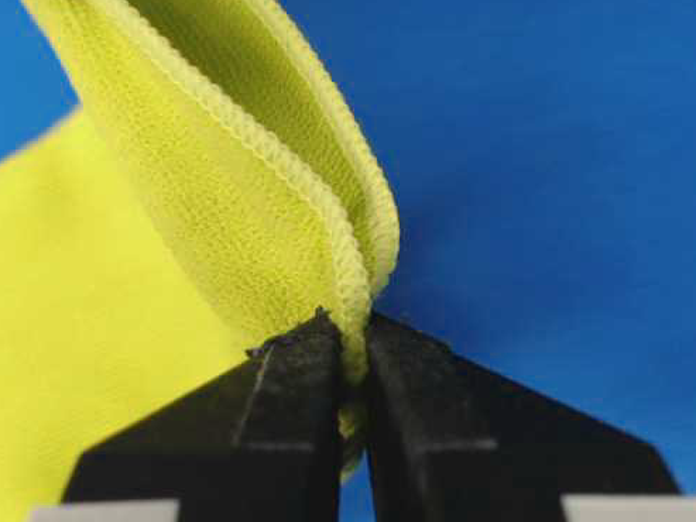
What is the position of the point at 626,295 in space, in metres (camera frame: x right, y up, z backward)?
(0.083, -0.010, -0.275)

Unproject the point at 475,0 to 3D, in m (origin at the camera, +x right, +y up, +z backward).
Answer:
(0.041, 0.085, -0.304)

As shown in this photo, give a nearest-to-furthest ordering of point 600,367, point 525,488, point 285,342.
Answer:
point 525,488, point 285,342, point 600,367

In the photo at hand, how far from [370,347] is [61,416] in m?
0.17

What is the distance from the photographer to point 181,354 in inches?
10.67

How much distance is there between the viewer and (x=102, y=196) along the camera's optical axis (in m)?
0.29

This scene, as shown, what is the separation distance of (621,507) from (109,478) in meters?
0.04

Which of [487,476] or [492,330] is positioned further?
[492,330]

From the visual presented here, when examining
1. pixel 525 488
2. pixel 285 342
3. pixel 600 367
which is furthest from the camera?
pixel 600 367

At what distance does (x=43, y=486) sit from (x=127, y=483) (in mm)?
203

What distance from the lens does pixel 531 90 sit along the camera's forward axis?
0.29m

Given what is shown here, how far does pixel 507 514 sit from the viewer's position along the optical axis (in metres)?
0.08

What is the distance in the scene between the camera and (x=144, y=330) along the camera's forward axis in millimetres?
274

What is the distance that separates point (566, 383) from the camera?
0.27 m

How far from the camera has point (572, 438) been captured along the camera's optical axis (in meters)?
0.09

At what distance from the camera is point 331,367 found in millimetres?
118

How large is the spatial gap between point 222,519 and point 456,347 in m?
0.20

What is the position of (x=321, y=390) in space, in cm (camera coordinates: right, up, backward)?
(-0.3, -1.5, -10.8)

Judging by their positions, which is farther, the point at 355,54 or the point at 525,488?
the point at 355,54

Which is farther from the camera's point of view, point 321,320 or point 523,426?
point 321,320

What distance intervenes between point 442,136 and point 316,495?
206mm

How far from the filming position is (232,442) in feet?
0.29
